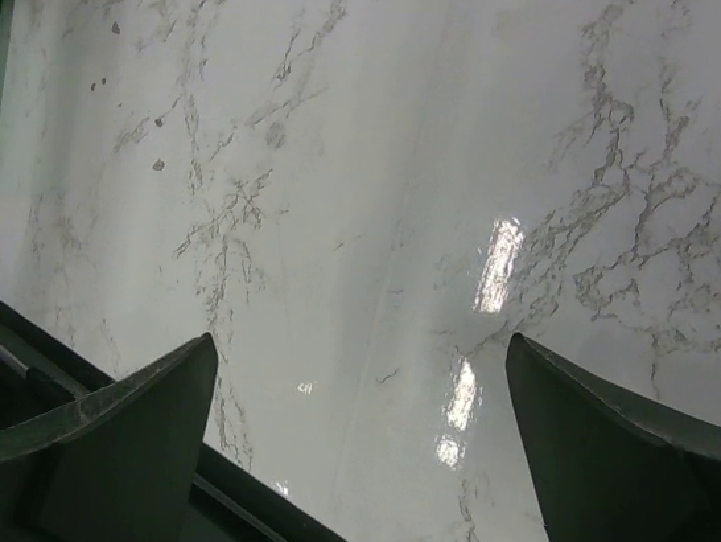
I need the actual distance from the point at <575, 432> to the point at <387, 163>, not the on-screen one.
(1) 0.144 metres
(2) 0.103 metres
1
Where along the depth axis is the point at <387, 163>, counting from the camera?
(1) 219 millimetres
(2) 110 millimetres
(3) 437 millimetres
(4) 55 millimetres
1
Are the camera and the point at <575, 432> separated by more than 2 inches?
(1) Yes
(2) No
1
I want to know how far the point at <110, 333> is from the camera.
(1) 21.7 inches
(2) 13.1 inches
2
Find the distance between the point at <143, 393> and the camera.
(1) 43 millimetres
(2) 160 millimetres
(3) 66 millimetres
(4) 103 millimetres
4
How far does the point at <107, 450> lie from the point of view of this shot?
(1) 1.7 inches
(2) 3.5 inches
2
